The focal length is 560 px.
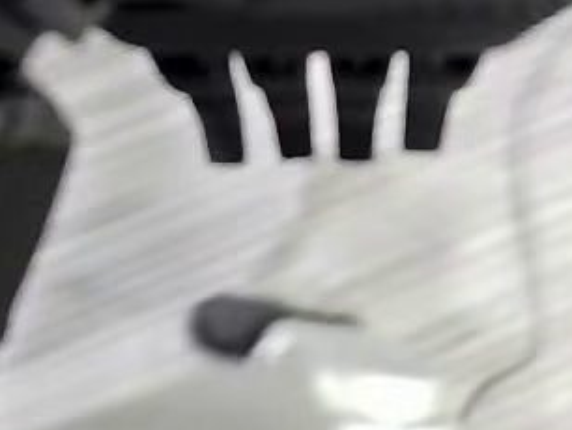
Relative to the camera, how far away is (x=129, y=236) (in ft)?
2.07

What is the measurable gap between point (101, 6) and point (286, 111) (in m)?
0.07

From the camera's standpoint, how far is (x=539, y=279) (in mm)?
594

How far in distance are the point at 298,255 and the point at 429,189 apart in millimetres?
163

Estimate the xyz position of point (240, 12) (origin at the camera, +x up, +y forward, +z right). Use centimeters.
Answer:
(2.4, 6.6, -0.5)

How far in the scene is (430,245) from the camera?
1.995 ft

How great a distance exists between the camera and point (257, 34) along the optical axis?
0.07 metres

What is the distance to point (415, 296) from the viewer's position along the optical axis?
0.60m

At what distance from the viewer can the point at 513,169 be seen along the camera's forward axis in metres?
0.62

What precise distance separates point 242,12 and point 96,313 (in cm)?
59.0

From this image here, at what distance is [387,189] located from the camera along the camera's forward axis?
623 millimetres

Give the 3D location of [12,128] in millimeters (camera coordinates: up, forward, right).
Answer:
(11, 71, -32)

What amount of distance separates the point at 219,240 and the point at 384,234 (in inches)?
7.00

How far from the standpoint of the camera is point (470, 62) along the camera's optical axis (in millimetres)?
105

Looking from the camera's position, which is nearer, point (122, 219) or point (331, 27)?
point (331, 27)

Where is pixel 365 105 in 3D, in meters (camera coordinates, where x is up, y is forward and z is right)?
(0.026, 0.130, 0.019)

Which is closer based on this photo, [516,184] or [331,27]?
[331,27]

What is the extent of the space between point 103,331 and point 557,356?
46.9 cm

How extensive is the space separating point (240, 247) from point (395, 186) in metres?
0.18

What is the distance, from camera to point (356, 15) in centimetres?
6.2
